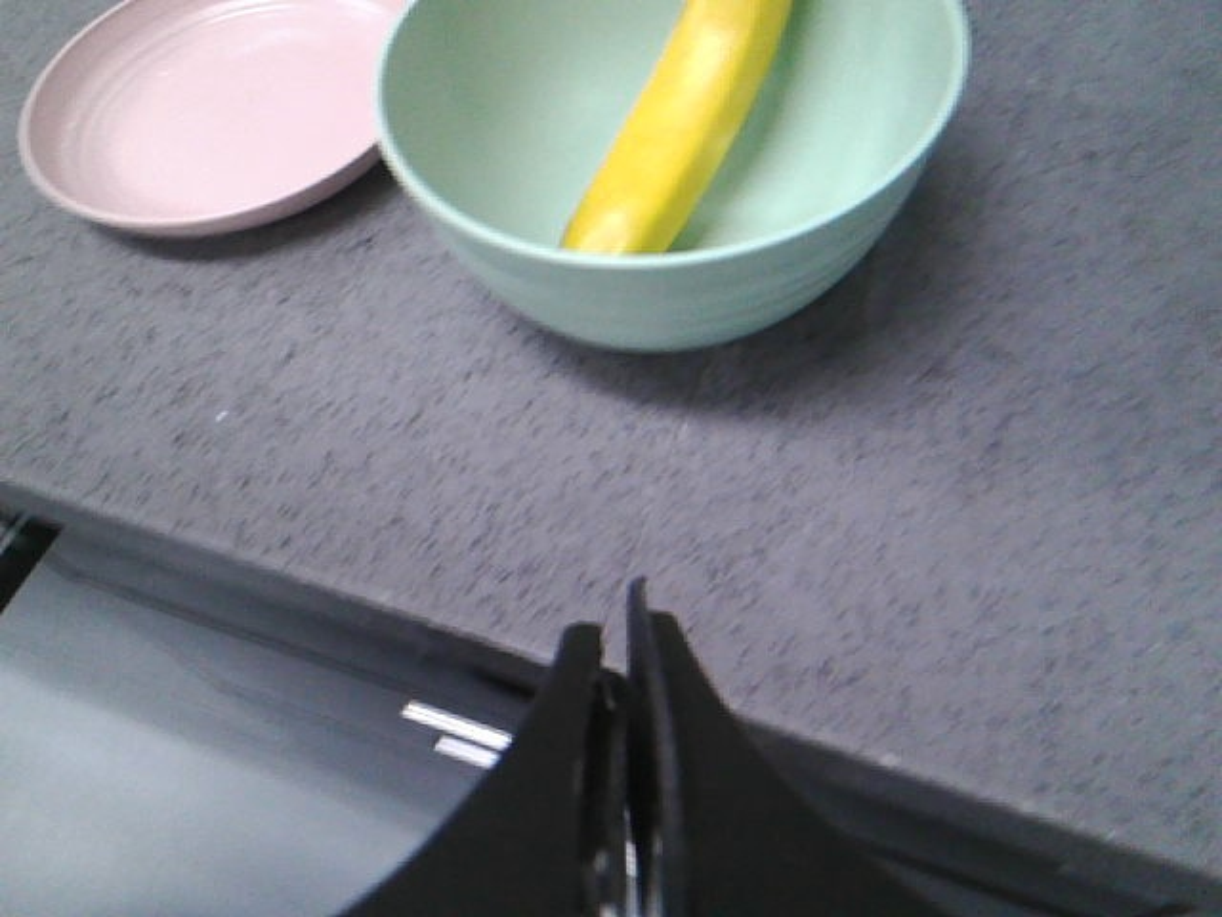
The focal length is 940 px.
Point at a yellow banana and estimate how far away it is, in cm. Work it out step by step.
Position in the image: (690, 113)
Opposite edges: (637, 102), (726, 149)
Size in pixels = sqrt((726 - 637)^2 + (149 - 102)^2) = 101 px
True size: about 3.8 cm
Depth = focal length * true size / size in pixels = 940 * 3.8 / 101 = 35.4 cm
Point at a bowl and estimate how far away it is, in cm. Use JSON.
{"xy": [506, 96], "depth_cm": 38.1}
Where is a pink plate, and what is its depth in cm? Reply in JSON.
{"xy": [188, 115], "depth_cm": 46.1}
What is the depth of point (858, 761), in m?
0.282
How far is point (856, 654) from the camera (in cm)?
29.5
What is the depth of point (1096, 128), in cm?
40.3
